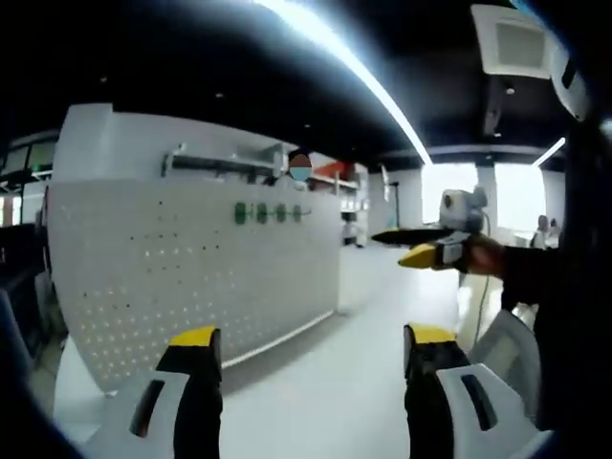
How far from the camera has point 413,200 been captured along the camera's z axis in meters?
4.65

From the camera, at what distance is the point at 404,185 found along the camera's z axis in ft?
15.77

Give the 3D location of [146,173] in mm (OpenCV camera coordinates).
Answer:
(-2031, -755, 1860)

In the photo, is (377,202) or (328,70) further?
(377,202)

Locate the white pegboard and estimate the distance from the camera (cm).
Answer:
(191, 268), 29.8 cm

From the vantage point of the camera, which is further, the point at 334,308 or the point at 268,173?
the point at 268,173

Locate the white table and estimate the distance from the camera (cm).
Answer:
(326, 382), 30.6 cm

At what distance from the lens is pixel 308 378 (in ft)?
1.06

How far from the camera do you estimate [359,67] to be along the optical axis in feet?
4.81

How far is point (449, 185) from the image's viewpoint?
4.06 m

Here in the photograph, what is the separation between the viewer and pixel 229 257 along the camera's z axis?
35.4cm

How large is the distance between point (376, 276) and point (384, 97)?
2.24 metres

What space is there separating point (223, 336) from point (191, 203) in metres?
0.26

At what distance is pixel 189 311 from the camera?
0.957 feet

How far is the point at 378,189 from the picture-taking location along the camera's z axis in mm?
4887

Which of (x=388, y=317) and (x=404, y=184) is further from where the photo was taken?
(x=404, y=184)

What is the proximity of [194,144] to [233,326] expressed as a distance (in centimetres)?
278.3

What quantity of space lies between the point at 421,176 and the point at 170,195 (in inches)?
214.39

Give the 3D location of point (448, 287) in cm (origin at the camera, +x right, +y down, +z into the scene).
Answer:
(63.1, 24.1, 73.8)
